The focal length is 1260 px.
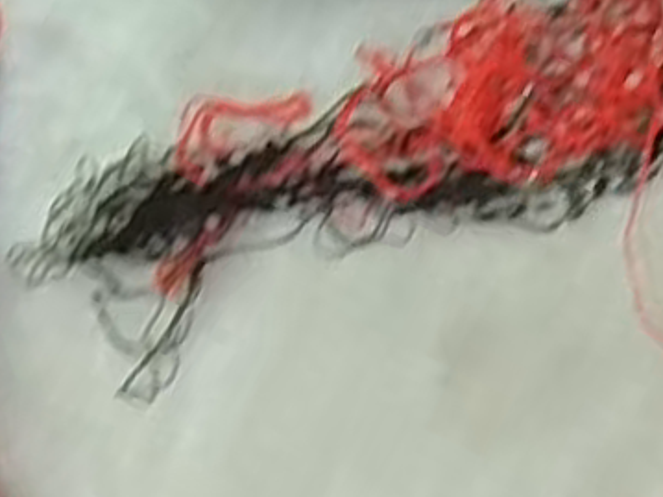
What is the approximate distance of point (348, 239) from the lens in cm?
45.0

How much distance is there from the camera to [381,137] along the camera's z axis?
455 mm

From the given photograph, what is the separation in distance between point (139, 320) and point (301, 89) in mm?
102

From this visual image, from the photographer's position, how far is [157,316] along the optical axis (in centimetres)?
45.8

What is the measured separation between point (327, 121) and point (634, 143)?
0.366 feet

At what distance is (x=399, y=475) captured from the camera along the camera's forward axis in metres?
0.433

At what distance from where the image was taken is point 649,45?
1.465 feet

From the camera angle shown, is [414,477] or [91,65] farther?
[91,65]

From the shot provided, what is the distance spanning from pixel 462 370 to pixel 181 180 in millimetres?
122

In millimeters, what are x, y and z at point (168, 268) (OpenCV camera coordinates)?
(-56, 7, 455)

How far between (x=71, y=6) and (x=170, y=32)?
0.129ft

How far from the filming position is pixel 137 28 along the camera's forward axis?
0.493m

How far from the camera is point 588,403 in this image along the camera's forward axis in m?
0.425

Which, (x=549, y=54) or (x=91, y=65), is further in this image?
(x=91, y=65)

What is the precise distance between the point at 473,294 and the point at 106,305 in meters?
0.129

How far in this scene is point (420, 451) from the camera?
43.3 cm

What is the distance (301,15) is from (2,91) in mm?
114

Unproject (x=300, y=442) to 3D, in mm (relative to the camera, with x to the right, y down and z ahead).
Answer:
(-10, 67, 442)

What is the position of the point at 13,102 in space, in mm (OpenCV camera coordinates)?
(-116, -54, 492)

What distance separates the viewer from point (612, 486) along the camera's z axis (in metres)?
0.418
